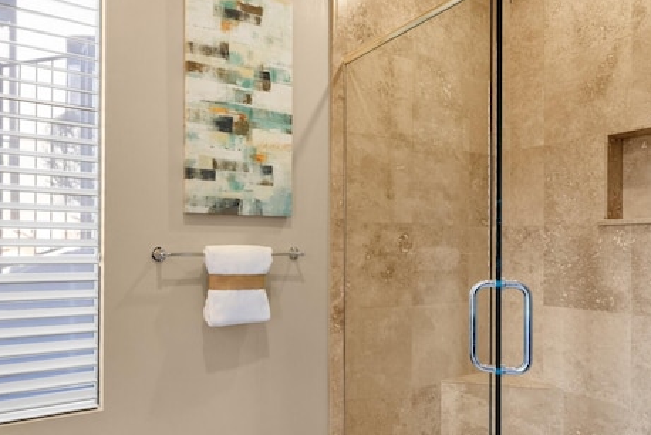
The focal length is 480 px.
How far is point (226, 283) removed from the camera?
5.76ft

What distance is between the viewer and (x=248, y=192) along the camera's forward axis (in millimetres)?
1897

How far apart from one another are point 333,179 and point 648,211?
1.36 meters

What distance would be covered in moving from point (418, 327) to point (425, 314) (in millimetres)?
61

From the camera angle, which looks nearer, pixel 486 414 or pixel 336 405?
pixel 486 414

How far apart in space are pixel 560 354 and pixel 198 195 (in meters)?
1.89

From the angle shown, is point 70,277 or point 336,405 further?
point 336,405

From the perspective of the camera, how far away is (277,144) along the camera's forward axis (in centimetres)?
199

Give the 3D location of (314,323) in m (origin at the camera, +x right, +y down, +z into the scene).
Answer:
(-0.05, 0.46, 2.08)

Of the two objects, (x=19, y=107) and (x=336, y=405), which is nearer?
(x=19, y=107)

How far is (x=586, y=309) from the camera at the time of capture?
2.31 m

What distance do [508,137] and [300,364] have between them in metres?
1.44

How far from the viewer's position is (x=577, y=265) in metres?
2.36

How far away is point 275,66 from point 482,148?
2.93 feet

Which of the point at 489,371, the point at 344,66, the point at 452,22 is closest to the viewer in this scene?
the point at 489,371

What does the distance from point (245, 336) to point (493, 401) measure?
941 millimetres

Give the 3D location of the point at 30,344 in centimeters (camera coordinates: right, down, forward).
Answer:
(-95, 41, 150)

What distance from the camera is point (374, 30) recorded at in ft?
7.59

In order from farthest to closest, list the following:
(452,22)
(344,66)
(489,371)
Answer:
(344,66) > (452,22) > (489,371)

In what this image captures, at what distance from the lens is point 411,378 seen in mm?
1988

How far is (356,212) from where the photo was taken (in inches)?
84.2

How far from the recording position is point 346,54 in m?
2.22

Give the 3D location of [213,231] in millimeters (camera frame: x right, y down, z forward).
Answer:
(-430, 53, 1841)
